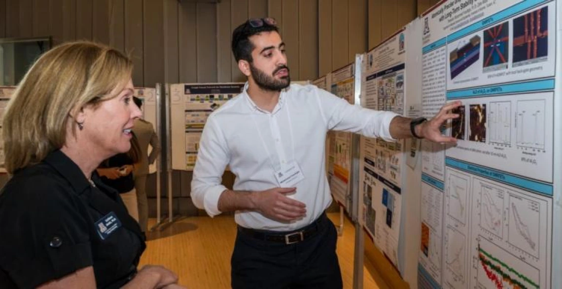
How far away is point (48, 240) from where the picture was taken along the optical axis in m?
0.89

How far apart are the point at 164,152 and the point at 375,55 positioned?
4.61 m

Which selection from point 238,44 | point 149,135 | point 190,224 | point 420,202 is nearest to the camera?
point 420,202

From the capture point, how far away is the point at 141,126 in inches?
182

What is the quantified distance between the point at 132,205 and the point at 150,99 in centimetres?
190

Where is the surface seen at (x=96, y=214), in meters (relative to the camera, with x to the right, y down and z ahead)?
(-0.46, 0.17, 1.04)

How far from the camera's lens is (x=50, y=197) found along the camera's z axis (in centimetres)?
91

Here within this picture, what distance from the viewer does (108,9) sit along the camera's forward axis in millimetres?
6086

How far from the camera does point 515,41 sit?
3.26 ft

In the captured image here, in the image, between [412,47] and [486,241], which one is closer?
[486,241]

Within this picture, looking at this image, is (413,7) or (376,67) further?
(413,7)

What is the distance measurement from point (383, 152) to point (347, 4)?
4596 mm

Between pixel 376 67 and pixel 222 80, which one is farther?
pixel 222 80

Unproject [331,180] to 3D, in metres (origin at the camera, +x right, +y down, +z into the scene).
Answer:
(0.45, 0.32, 3.71)

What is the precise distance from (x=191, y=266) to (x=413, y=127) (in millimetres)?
3174

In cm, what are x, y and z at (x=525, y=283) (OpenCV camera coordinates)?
(57, 33, 98)

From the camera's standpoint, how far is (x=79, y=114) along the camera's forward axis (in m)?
1.04

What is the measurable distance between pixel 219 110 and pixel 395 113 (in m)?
0.81

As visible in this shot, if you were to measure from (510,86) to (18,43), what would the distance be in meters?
6.73

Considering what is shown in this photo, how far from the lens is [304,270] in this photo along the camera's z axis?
1835 mm

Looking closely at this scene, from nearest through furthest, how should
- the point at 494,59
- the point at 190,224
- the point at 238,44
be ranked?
the point at 494,59
the point at 238,44
the point at 190,224

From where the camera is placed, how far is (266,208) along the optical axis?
165 cm

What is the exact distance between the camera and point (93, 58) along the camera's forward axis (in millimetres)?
1060
